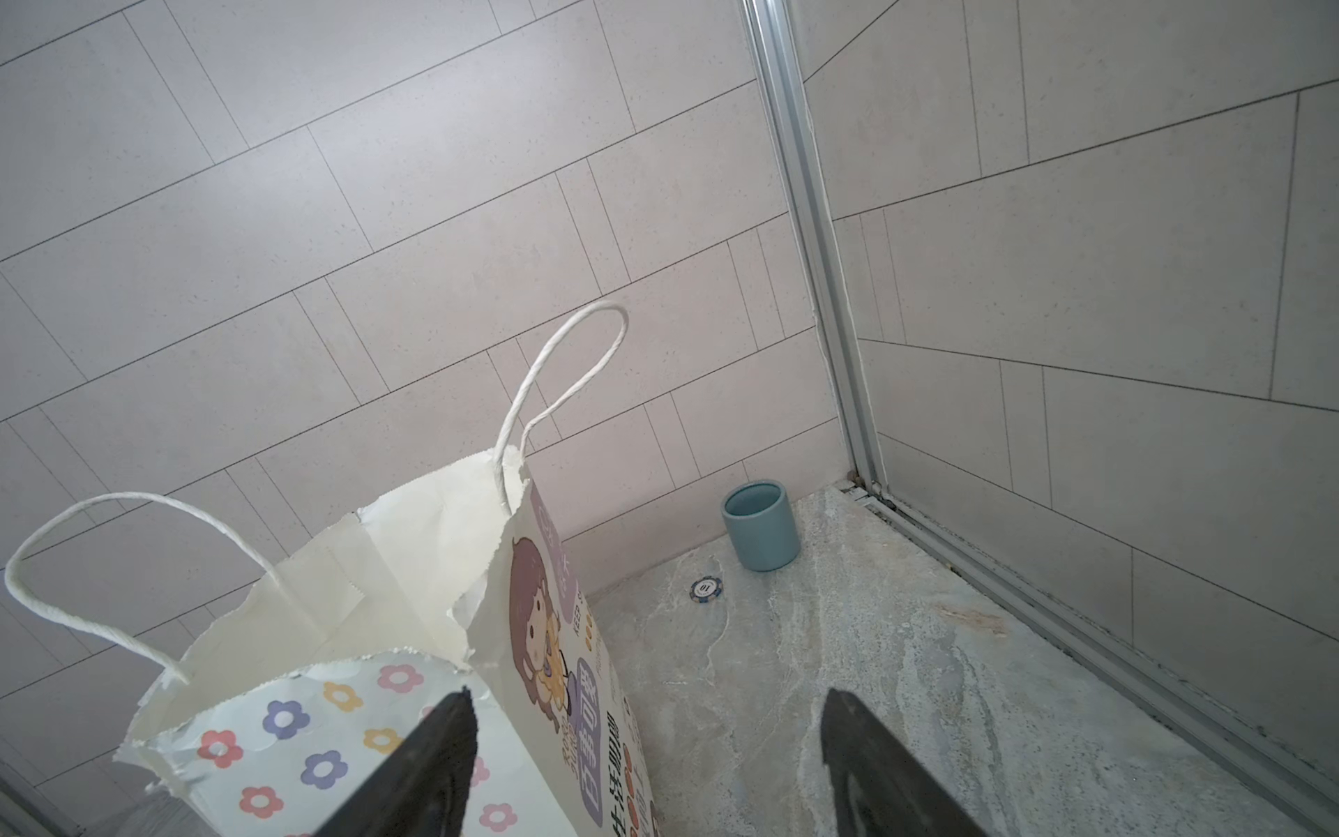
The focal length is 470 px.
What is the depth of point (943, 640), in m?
0.38
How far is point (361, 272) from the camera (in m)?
0.52
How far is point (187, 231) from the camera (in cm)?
48.9
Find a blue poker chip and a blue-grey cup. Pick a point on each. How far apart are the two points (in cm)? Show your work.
Blue poker chip: at (704, 591), depth: about 54.7 cm
Blue-grey cup: at (769, 556), depth: about 52.1 cm
Offset in the image plane: about 8.2 cm
Depth offset = 54.7 - 52.1 = 2.6 cm
Distance = sqrt(offset in the image plane^2 + depth offset^2) = sqrt(8.2^2 + 2.6^2) = 8.6 cm
